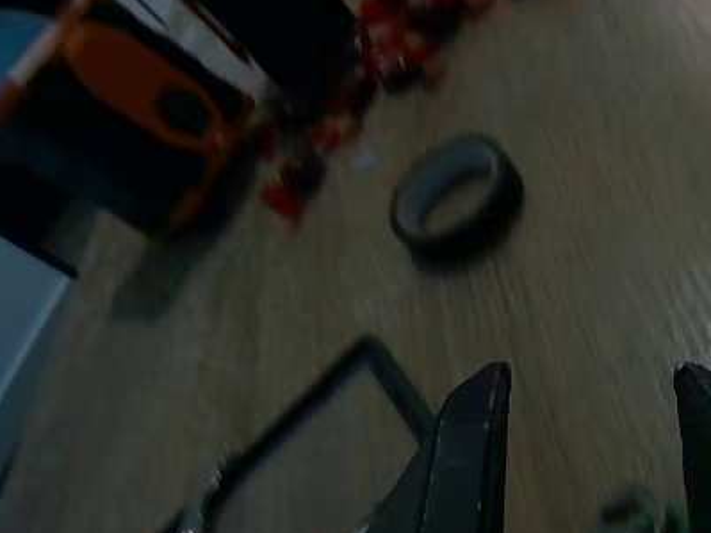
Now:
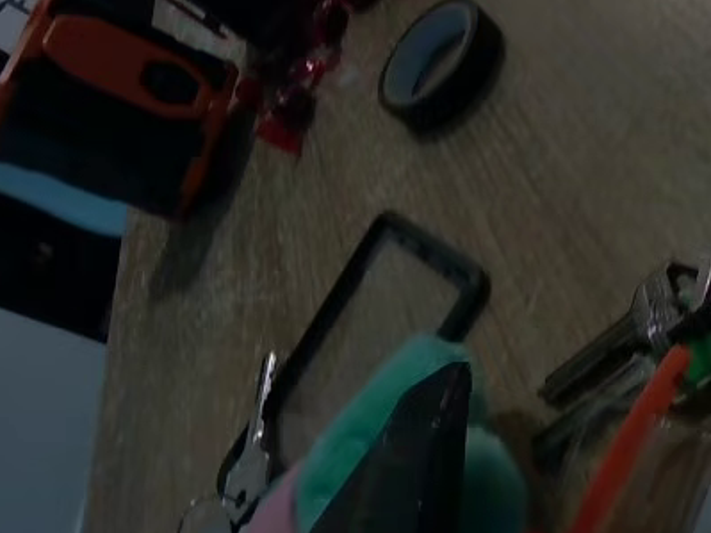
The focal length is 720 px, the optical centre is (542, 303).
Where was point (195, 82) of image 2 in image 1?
[208, 114]
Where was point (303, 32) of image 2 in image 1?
[329, 93]
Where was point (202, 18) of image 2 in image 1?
[228, 40]
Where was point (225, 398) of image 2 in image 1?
[167, 463]
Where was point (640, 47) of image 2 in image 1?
[650, 271]
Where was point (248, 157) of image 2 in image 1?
[245, 202]
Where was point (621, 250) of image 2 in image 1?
[587, 484]
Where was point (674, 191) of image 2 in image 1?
[649, 445]
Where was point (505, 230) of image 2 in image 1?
hidden
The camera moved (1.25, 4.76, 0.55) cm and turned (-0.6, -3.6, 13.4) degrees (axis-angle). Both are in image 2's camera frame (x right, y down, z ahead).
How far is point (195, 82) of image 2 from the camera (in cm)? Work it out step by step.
Match in image 1: (208, 114)
Lens distortion: small
Corrected for the turn = (208, 114) rotated by (0.6, 3.6, -13.4) degrees = (226, 187)
Disparity in y = 187 - 82 = 105 px
Pixels from centre = 187 - 303 = -116 px
Depth = (focal length * move down - pixels from centre * move ahead) / disparity = (720 * 4.76 - (-116) * 0.55) / 105 = (3427.2 - (-63.8)) / 105 = 3491 / 105 = 33.2 cm
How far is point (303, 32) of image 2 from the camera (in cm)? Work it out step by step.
Match in image 1: (329, 93)
Lens distortion: small
Corrected for the turn = (329, 93) rotated by (0.6, 3.6, -13.4) degrees = (334, 138)
Disparity in y = 138 - 32 = 106 px
Pixels from centre = 138 - 303 = -165 px
Depth = (focal length * move down - pixels from centre * move ahead) / disparity = (720 * 4.76 - (-165) * 0.55) / 106 = (3427.2 - (-90.75)) / 106 = 3517.95 / 106 = 33.2 cm
